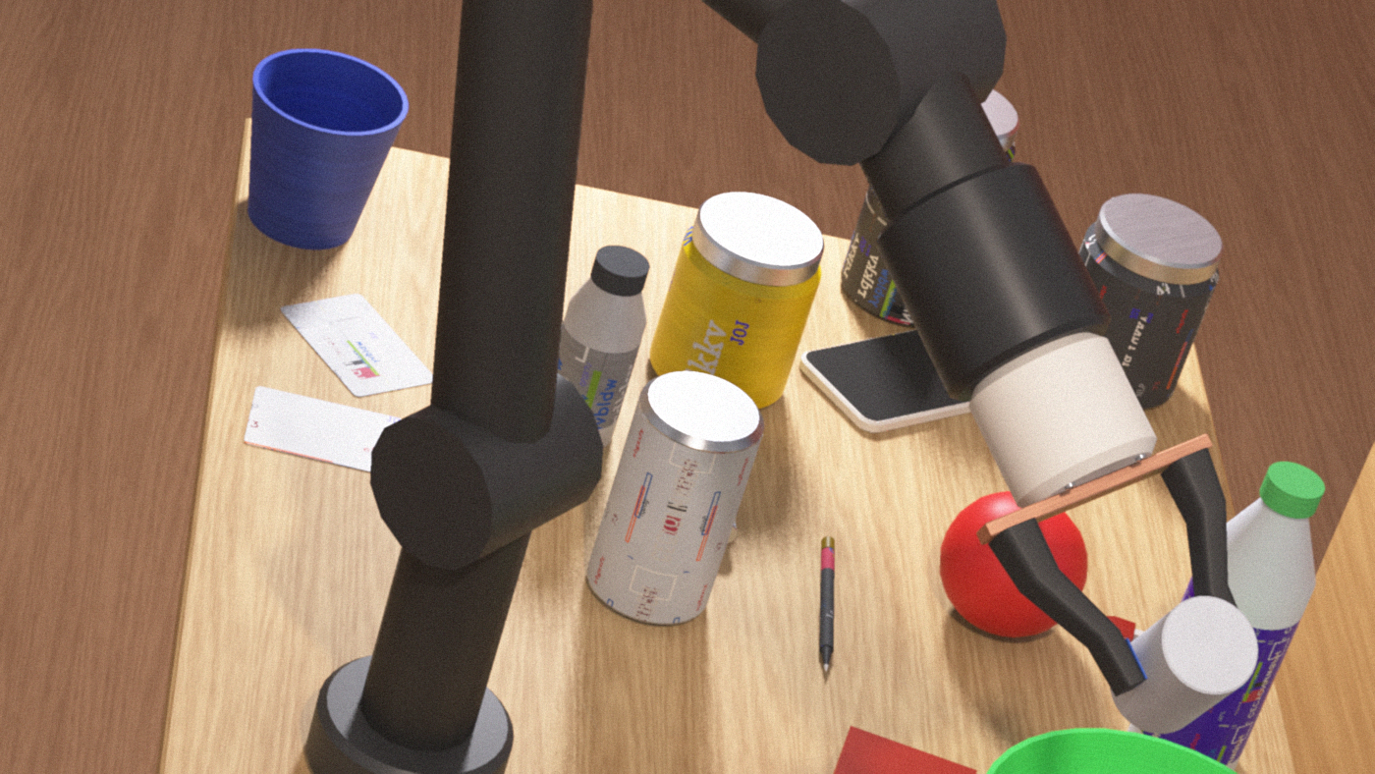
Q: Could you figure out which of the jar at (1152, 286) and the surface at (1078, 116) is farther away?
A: the surface at (1078, 116)
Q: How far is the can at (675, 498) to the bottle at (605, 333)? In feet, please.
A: roughly 0.5 feet
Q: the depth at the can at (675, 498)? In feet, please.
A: roughly 6.4 feet
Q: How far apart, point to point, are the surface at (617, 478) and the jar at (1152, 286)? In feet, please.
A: roughly 1.4 feet
